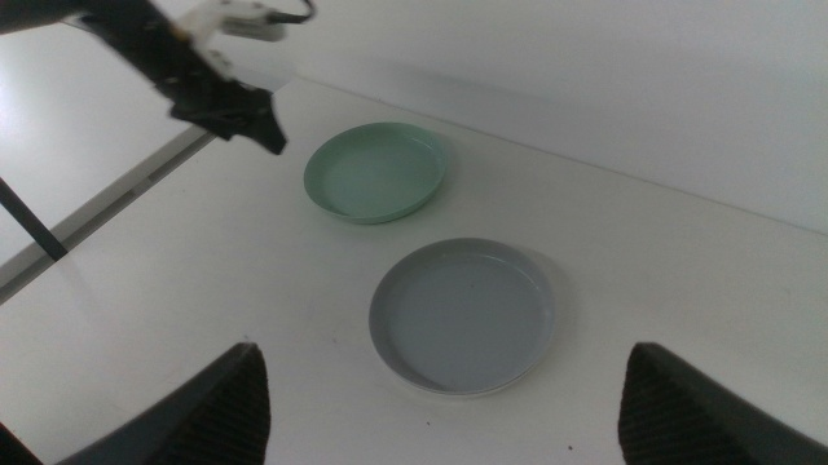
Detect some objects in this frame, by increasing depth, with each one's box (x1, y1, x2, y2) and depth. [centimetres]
- gray plate: [369, 239, 554, 394], 58.9 cm
- green plate: [304, 123, 448, 223], 76.3 cm

